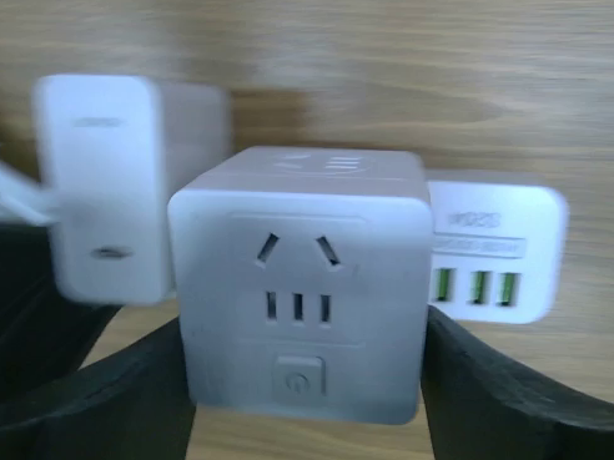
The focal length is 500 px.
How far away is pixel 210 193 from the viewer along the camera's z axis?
0.107 meters

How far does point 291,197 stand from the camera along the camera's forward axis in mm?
105

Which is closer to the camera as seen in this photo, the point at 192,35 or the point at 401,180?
the point at 401,180

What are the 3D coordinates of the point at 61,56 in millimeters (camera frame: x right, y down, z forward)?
(-100, -71, 208)

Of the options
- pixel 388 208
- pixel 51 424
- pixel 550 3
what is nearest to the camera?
pixel 51 424

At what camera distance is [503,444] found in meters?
0.073

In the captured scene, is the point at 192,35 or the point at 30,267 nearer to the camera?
the point at 30,267

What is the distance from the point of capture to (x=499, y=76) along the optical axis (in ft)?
0.578

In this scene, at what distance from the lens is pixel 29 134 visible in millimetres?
221

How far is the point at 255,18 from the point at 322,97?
0.038 meters

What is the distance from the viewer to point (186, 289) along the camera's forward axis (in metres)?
0.113

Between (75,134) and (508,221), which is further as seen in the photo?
(508,221)

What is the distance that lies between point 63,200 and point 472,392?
0.103m

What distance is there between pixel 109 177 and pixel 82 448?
0.213ft

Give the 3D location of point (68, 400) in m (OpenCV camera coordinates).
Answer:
(-0.039, 0.028, 0.081)

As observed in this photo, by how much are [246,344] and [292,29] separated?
12.5 centimetres

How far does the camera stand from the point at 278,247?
0.354ft

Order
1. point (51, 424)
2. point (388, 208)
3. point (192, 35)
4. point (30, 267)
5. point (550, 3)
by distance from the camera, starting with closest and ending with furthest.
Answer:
point (51, 424) → point (388, 208) → point (30, 267) → point (550, 3) → point (192, 35)

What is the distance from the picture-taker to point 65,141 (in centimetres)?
12.0

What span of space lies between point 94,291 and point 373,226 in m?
0.074

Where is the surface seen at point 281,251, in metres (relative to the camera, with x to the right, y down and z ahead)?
(-0.005, 0.005, 0.108)

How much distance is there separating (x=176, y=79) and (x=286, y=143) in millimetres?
51

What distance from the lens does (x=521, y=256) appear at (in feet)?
0.497
